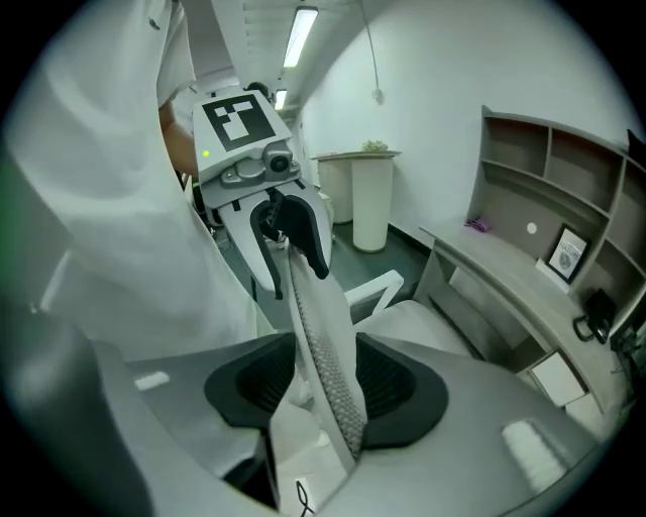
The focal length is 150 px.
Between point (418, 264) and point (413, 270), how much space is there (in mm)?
97

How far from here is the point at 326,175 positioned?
58.04 inches

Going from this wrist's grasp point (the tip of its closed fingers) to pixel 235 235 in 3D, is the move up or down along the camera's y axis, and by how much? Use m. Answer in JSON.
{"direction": "up", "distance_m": 0.072}

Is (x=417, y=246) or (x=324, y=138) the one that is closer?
(x=417, y=246)

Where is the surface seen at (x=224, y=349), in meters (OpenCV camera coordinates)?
(-0.052, 0.049, 0.066)

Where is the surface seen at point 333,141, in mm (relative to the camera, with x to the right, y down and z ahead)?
(178, -1871, 2101)

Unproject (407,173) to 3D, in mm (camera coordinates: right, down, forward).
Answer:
(690, -693, 1055)

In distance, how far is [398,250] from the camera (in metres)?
1.225

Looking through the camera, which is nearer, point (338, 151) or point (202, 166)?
point (202, 166)

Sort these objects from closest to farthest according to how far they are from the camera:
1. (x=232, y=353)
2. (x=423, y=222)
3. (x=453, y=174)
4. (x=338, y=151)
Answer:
(x=232, y=353), (x=453, y=174), (x=423, y=222), (x=338, y=151)

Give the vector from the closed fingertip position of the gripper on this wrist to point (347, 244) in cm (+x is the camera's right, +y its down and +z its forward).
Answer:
(23.9, -17.6, 127.7)

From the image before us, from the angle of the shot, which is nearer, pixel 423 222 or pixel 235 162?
pixel 235 162

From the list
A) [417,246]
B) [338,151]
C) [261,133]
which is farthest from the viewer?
[338,151]

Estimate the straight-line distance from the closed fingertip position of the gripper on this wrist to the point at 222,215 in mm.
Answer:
123

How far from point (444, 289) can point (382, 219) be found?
0.664 metres

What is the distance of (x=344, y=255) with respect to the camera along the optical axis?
4.133 ft

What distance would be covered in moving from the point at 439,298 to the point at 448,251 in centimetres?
41.8

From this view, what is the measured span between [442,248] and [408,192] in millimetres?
780

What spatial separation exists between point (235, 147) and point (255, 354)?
0.144m

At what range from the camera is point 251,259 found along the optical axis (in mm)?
122

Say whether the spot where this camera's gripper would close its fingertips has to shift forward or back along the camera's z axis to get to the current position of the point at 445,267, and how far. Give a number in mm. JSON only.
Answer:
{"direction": "forward", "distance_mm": 647}

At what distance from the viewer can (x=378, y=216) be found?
1.093 meters

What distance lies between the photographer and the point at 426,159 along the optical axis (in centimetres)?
83.8

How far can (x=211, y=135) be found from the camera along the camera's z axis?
0.283 ft

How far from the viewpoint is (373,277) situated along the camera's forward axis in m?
1.036

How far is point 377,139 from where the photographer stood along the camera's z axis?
4.023ft

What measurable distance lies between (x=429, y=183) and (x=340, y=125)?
5.399 ft
